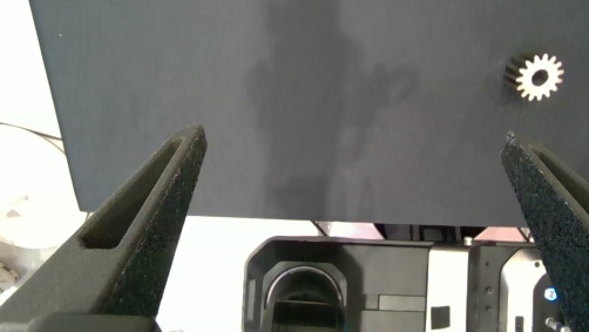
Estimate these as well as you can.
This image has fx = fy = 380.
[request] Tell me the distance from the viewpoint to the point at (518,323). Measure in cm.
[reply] 48.7 centimetres
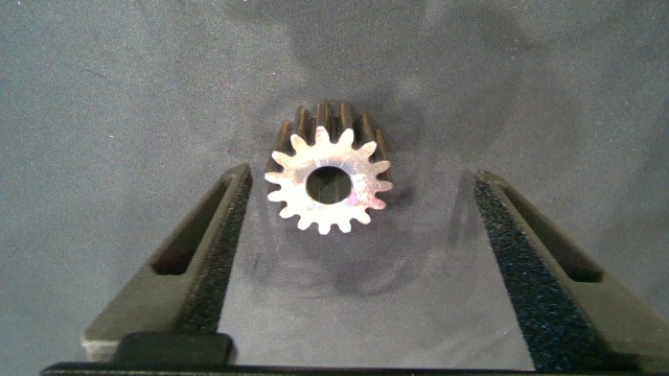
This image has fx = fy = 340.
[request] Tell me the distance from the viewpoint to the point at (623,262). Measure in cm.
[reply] 16.9 centimetres
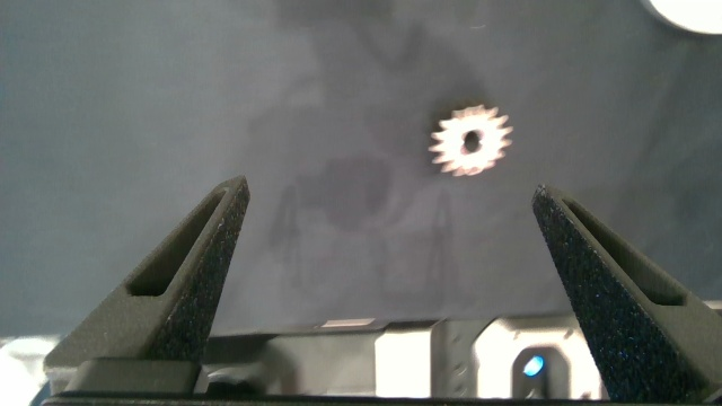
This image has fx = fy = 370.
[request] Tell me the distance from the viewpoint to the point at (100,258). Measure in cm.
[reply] 26.6 centimetres
